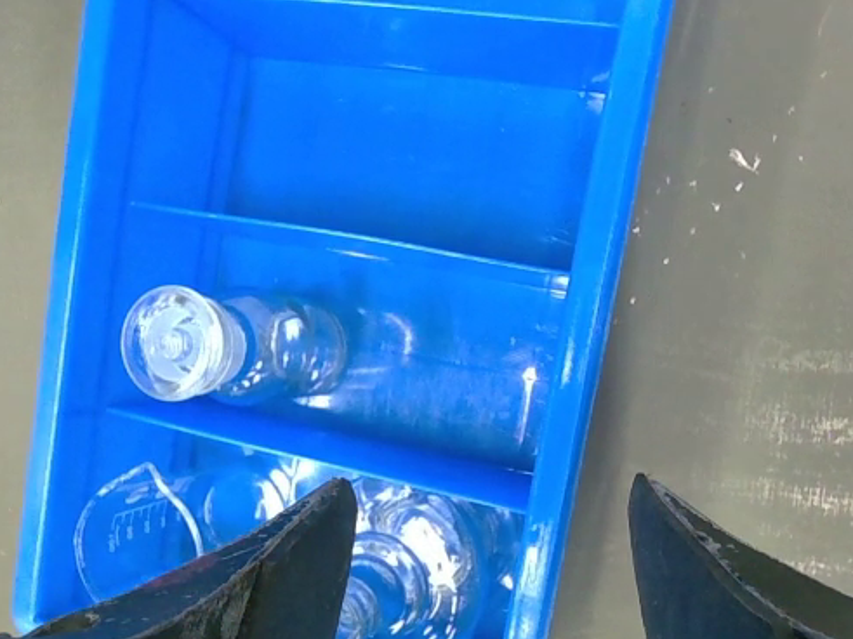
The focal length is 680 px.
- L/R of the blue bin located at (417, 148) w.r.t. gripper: left
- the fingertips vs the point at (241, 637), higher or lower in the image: higher
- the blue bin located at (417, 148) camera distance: 29.8 centimetres
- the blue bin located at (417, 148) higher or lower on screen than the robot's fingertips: higher
